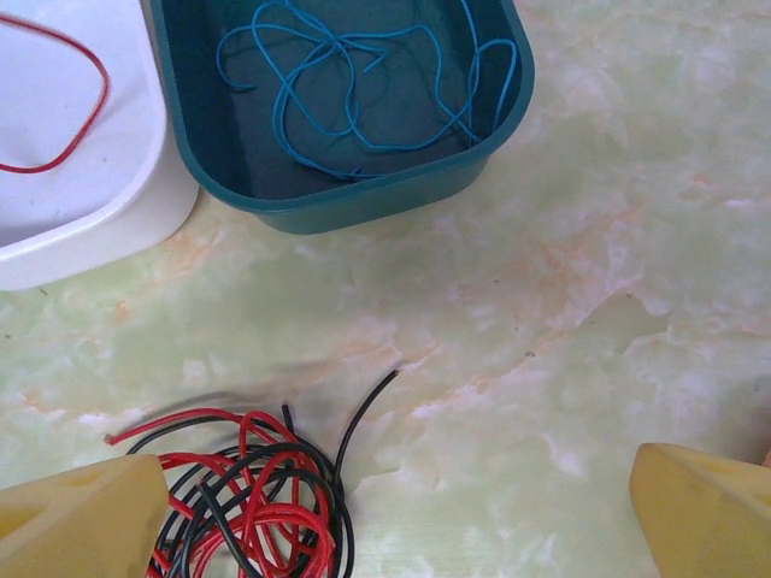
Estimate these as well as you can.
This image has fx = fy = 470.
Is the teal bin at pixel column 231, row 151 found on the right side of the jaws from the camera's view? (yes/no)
no

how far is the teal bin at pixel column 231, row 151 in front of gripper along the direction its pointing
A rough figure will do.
about 0.20 m

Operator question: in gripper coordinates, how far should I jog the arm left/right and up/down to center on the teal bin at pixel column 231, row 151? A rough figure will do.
left 0.09 m, then up 0.03 m

